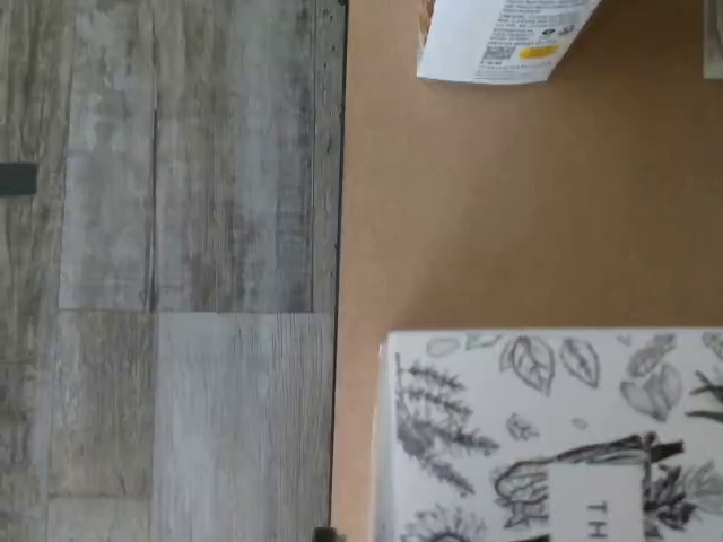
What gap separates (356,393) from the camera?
292mm

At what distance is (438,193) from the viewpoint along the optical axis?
0.30 m

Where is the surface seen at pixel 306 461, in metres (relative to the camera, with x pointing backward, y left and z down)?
(-0.360, 0.034, 0.094)

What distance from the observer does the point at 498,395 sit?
0.363 feet

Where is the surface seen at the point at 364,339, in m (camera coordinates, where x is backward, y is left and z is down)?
(-0.295, 0.003, 0.024)

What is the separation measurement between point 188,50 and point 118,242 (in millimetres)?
114

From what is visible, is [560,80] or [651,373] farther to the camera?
[560,80]

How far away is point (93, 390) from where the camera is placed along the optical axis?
1.185 ft

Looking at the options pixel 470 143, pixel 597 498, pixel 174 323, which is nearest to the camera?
pixel 597 498

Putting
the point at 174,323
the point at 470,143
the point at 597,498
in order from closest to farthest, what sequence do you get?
1. the point at 597,498
2. the point at 470,143
3. the point at 174,323

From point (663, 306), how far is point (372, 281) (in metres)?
0.13

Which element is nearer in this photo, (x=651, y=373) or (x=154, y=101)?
(x=651, y=373)

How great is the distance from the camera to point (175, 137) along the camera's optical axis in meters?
0.38

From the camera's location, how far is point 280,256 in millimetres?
371

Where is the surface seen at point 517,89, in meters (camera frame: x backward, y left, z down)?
(-0.305, -0.065, -0.086)

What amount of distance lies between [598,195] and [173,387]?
0.766 ft

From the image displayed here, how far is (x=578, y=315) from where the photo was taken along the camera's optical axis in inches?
11.67

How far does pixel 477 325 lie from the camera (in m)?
0.30

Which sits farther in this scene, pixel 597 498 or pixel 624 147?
pixel 624 147

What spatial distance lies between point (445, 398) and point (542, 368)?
0.02m

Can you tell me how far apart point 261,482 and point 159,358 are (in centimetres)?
8.5

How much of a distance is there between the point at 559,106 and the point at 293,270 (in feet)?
0.52

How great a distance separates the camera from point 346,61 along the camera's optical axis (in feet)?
1.01
